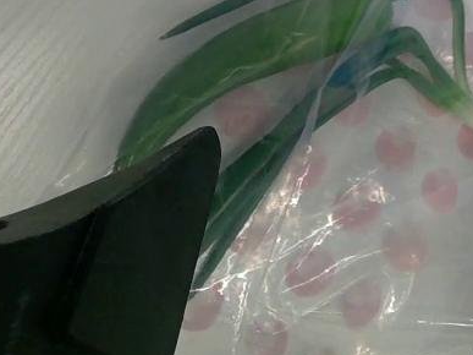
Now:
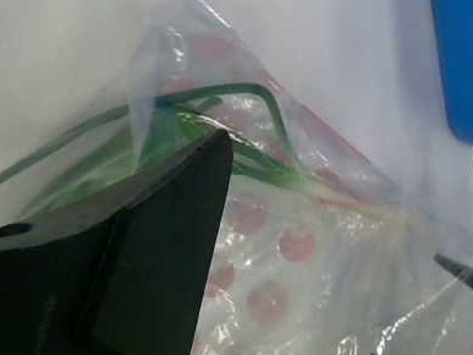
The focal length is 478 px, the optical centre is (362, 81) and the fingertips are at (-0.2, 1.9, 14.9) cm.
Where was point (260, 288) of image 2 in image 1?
[396, 230]
